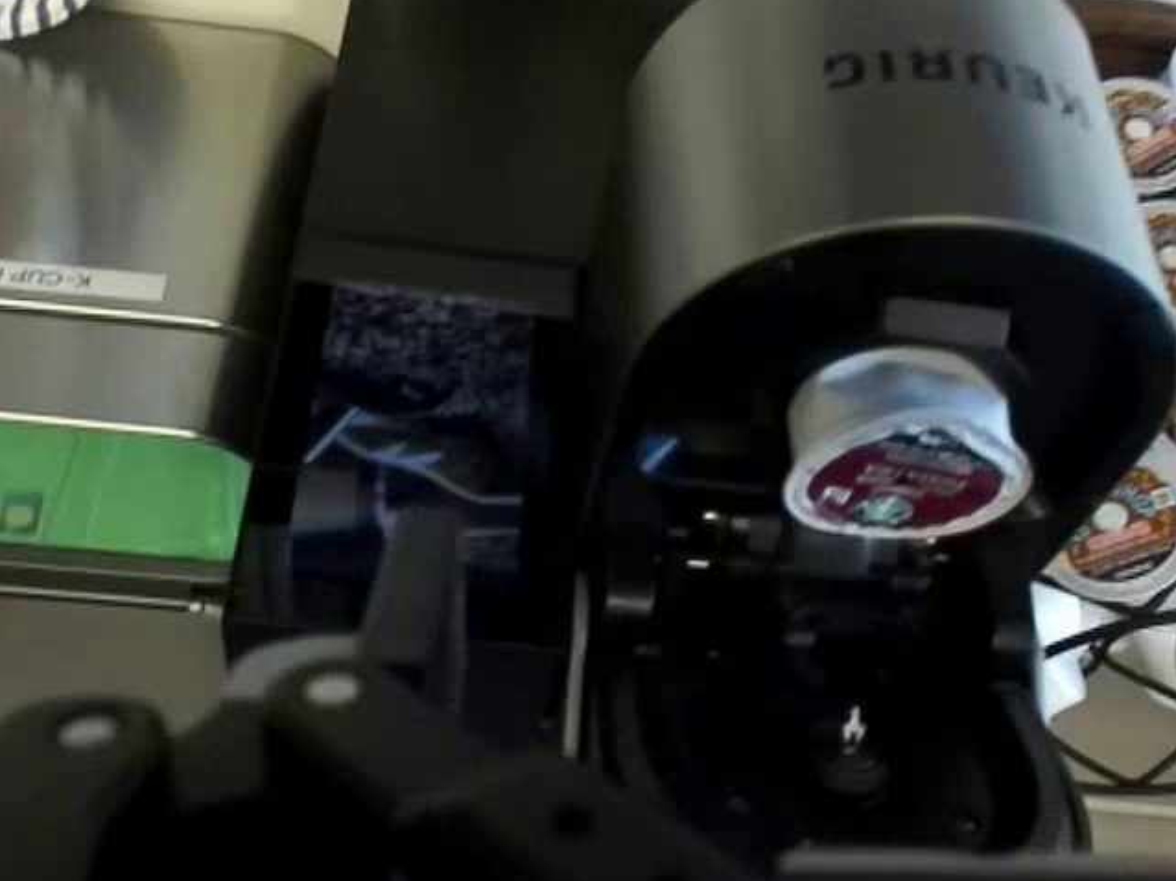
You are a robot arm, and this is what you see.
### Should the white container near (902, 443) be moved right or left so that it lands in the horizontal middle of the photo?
Left

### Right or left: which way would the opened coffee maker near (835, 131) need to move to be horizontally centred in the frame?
Left

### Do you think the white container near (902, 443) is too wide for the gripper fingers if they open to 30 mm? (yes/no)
Yes

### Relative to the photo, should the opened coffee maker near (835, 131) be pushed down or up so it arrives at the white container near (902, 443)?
Down

